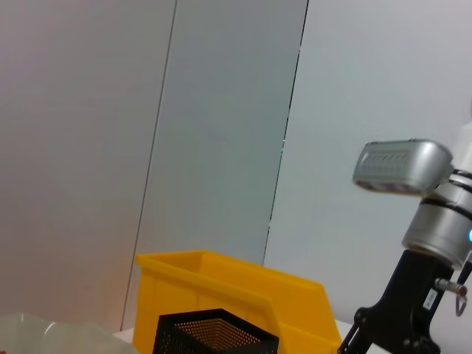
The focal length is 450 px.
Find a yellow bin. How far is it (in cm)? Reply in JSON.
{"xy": [287, 305], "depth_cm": 56.7}
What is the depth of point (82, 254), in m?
0.533
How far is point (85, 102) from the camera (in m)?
0.503
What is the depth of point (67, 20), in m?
0.467
